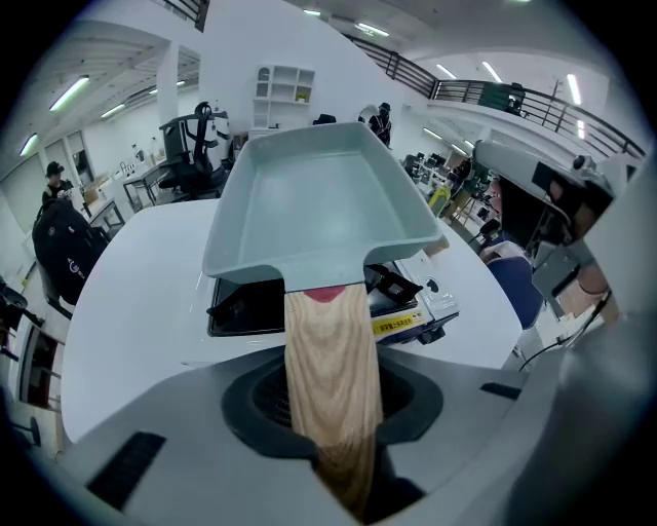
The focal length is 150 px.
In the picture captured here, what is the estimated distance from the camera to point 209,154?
1.515m

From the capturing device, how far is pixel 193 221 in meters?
0.303

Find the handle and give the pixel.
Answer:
(330,369)

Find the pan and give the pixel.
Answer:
(318, 207)

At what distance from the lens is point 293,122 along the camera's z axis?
7.163ft

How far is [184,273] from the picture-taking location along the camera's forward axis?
21.8cm

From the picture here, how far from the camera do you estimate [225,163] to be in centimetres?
204.8

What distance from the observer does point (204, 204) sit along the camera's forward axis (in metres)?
0.349

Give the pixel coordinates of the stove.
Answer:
(244, 307)

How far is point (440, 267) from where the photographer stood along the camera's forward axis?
369mm

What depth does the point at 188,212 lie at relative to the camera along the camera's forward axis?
1.045 feet
